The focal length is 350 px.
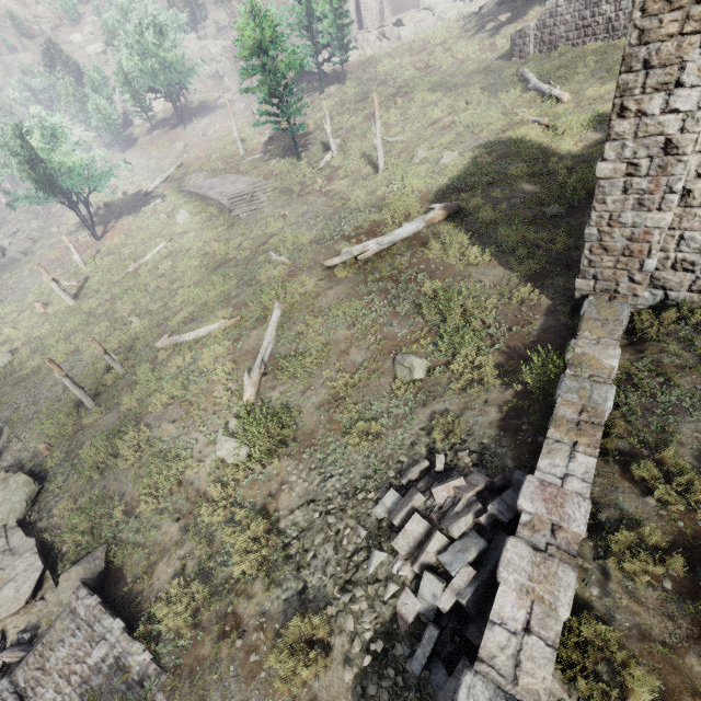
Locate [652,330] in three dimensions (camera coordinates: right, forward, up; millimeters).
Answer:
(6548, 7605, 440)

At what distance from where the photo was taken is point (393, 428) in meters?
8.53

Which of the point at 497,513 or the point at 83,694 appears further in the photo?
the point at 83,694

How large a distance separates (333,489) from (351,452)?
0.96m

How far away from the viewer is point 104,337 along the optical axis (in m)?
18.0

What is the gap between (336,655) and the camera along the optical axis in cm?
549

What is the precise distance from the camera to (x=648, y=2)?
5.08 m

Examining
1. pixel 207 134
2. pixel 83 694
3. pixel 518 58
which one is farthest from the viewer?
pixel 207 134

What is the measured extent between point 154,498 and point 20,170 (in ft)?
95.0

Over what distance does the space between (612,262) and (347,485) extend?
7.67 metres

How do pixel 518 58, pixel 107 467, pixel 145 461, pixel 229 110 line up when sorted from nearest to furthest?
pixel 145 461, pixel 107 467, pixel 518 58, pixel 229 110

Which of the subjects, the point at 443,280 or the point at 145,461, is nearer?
the point at 145,461

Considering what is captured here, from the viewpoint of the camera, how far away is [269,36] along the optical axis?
72.2ft

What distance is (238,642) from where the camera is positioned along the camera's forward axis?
6.13 metres

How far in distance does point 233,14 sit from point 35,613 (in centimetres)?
5621

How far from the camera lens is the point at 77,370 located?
1634cm

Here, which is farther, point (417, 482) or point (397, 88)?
point (397, 88)

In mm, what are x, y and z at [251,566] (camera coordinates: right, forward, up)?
(-2033, 7188, -4436)

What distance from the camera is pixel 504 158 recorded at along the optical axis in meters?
14.8

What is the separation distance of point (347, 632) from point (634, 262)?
9047 millimetres

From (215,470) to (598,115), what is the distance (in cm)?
2038

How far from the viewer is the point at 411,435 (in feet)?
26.9

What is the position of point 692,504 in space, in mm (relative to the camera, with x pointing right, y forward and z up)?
(4921, 5039, -2212)
